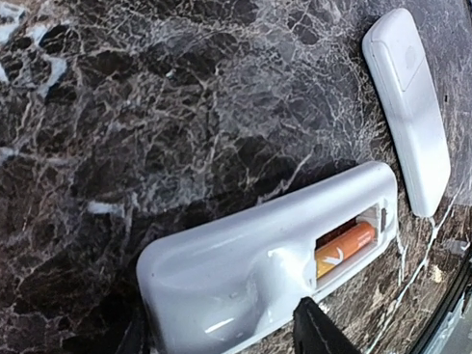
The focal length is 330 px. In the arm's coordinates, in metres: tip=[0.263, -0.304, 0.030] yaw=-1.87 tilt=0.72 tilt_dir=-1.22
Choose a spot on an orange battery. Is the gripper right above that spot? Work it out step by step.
Orange battery: pixel (348, 244)
Going straight down, the gripper lands at: (222, 315)
Offset right in the image ≈ 0.063 m
Offset up in the image ≈ 0.010 m
Image right, in the arm's axes = (cos(yaw), sin(yaw)) = (cos(-1.87), sin(-1.87)) = (-0.295, -0.956)
Image up, in the arm's axes = (-sin(yaw), cos(yaw)) = (0.956, -0.295)
Move = offset right × image right + offset up × image up = 0.063 × (-0.295, -0.956) + 0.010 × (0.956, -0.295) = (-0.009, -0.063) m
Target = tip + move = (0.263, -0.304) + (-0.009, -0.063) = (0.254, -0.367) m
Length of the move = √((-0.009)² + (-0.063)²) = 0.064 m
Lined up (within 0.02 m)? 0.064 ≥ 0.02, so no
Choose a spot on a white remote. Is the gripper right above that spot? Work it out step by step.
White remote: pixel (394, 54)
Going straight down, the gripper lands at: (222, 315)
Offset right in the image ≈ 0.109 m
Offset up in the image ≈ 0.097 m
Image right, in the arm's axes = (cos(yaw), sin(yaw)) = (cos(-1.87), sin(-1.87)) = (-0.295, -0.956)
Image up, in the arm's axes = (-sin(yaw), cos(yaw)) = (0.956, -0.295)
Move = offset right × image right + offset up × image up = 0.109 × (-0.295, -0.956) + 0.097 × (0.956, -0.295) = (0.061, -0.133) m
Target = tip + move = (0.263, -0.304) + (0.061, -0.133) = (0.324, -0.437) m
Length of the move = √(0.061² + (-0.133)²) = 0.146 m
Lined up (within 0.02 m)? 0.146 ≥ 0.02, so no
